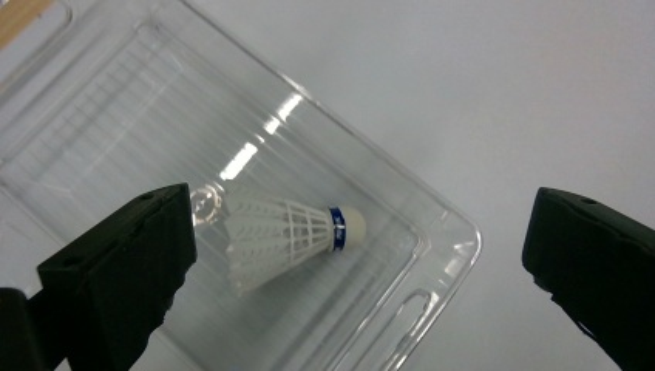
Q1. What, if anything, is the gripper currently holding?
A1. Nothing at all

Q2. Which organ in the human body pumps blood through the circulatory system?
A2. The heart

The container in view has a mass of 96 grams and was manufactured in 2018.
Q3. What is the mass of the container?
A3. The mass of the container is 96 grams.

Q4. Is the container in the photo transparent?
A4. Yes, the container is transparent.

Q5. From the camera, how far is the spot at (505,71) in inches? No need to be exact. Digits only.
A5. 9

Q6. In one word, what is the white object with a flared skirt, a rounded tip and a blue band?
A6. Shuttlecock

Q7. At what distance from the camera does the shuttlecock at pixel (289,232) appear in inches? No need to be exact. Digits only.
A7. 7

